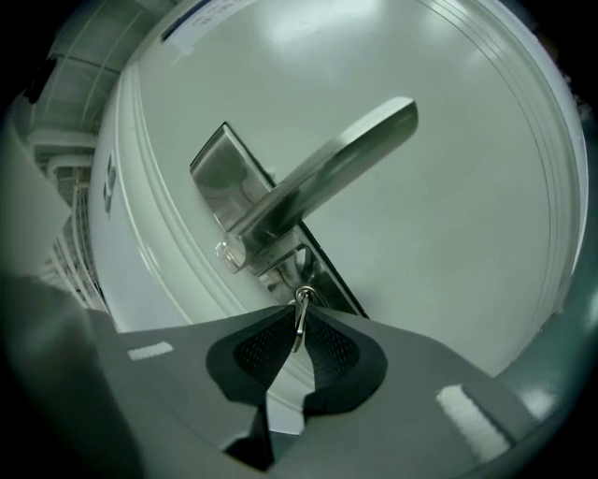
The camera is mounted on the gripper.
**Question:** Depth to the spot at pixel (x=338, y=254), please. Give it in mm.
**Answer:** Approx. 118 mm

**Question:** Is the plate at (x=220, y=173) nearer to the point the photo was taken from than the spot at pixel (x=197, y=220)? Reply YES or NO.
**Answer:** YES

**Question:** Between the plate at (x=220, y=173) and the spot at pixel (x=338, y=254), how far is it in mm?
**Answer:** Approx. 130 mm

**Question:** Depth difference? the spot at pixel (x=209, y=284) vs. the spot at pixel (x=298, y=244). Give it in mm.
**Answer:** Approx. 39 mm

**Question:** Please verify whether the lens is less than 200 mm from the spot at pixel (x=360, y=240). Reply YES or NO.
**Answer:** YES

